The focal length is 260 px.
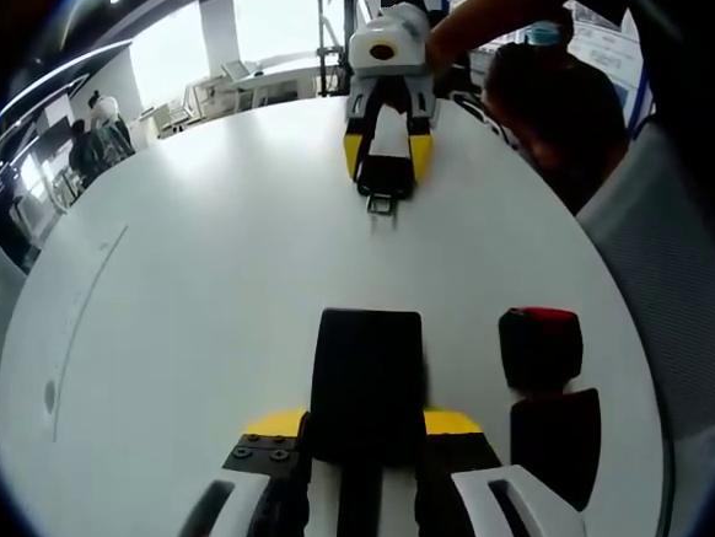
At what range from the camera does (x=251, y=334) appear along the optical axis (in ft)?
0.50

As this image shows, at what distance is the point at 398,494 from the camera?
91mm

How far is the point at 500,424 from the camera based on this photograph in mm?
110

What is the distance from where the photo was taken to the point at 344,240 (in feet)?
0.66

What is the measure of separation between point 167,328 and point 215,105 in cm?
416.5

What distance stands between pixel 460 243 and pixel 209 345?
19.9cm

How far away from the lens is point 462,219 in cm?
21.5

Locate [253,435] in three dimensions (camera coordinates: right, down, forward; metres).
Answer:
(-0.037, 0.058, 0.072)

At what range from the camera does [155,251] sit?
0.687 feet

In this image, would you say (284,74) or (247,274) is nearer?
(247,274)

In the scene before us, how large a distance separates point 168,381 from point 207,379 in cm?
3.4

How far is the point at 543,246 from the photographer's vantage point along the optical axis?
19.4 centimetres

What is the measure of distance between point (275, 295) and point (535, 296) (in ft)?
0.62

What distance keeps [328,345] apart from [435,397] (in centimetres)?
6.7

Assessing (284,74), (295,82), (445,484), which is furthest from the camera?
(295,82)

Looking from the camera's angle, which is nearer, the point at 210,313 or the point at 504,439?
the point at 504,439

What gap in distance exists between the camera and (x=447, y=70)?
0.23m

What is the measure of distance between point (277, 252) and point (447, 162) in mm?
224

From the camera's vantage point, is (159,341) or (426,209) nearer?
(159,341)

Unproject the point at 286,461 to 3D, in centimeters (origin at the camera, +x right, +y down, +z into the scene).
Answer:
(-2.2, 5.8, 6.1)

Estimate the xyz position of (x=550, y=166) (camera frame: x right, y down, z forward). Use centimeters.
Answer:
(57.0, -31.3, 57.0)

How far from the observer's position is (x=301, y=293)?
0.562ft

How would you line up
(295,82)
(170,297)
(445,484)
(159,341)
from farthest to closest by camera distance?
(295,82) > (170,297) > (159,341) > (445,484)
